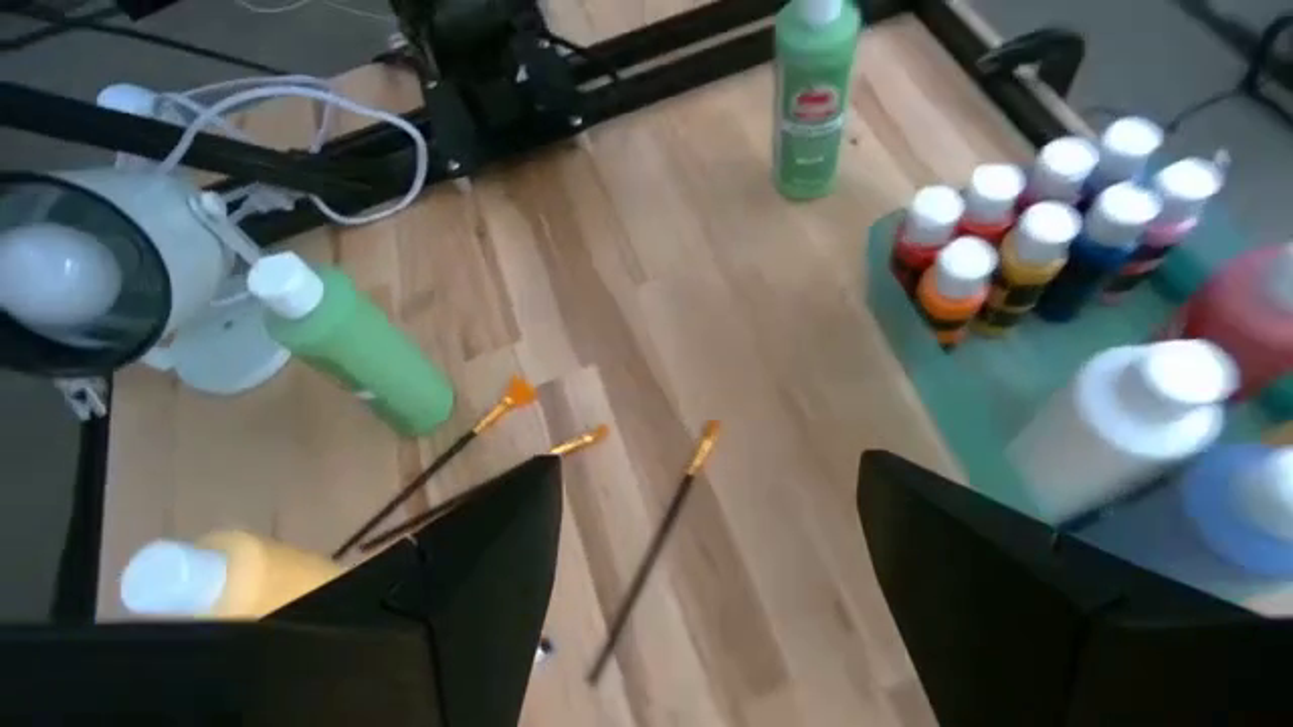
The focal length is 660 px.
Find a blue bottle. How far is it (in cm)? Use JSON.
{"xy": [1124, 211], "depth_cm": 33.8}
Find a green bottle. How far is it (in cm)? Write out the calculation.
Position in the image: (326, 322)
Edges: (325, 373), (376, 308)
Apparent size = sqrt((376 - 325)^2 + (373 - 308)^2) = 83 px
True size ≈ 4.4 cm
Depth = focal length * true size / apparent size = 660 * 4.4 / 83 = 35.0 cm
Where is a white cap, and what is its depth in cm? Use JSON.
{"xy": [172, 576], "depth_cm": 25.4}
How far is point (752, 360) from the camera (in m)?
0.442
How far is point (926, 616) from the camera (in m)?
0.085
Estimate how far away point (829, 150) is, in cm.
45.0
